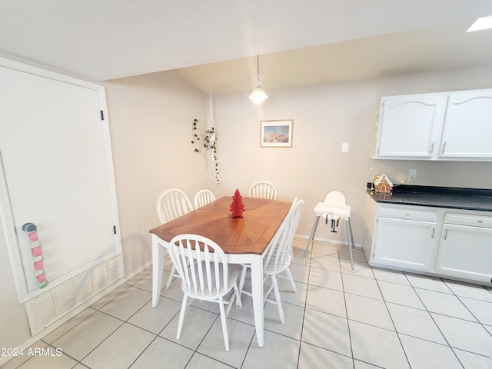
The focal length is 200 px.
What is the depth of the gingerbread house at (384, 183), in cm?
254.3
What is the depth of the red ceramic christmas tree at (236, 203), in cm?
197.9
